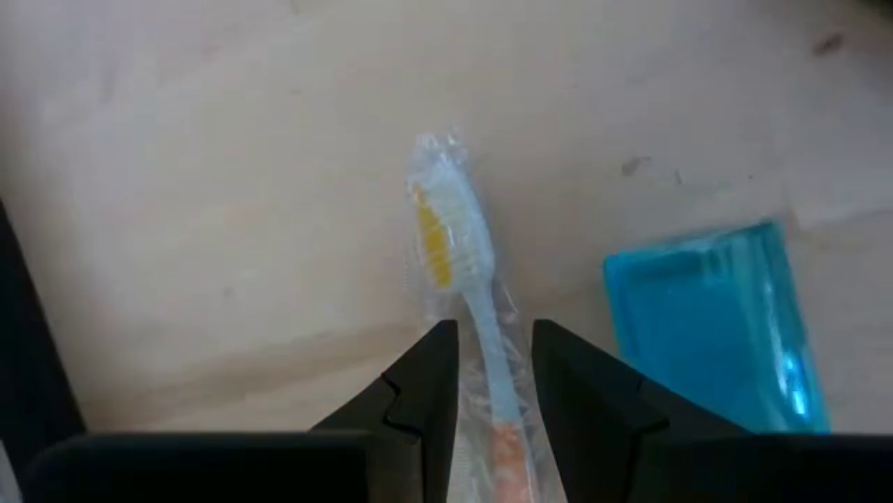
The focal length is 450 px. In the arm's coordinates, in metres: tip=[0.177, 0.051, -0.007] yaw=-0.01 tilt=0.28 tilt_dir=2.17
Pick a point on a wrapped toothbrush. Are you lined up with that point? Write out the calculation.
Wrapped toothbrush: pixel (454, 266)
Going straight down, the gripper lands at: (492, 331)
Error right in the picture ≈ -0.009 m
Error up in the picture ≈ 0.016 m
Picture right, in the arm's axes = (cos(yaw), sin(yaw)) = (cos(-0.01), sin(-0.01)) = (1.000, -0.010)
Picture up, in the arm's axes = (-sin(yaw), cos(yaw)) = (0.010, 1.000)
Move = error right × picture right + error up × picture up = -0.009 × (1.000, -0.010) + 0.016 × (0.010, 1.000) = (-0.009, 0.016) m
Target = tip + move = (0.177, 0.051) + (-0.009, 0.016) = (0.168, 0.067) m
Length of the move = √((-0.009)² + 0.016²) = 0.018 m
Lined up (within 0.02 m)? 0.018 < 0.02, so yes
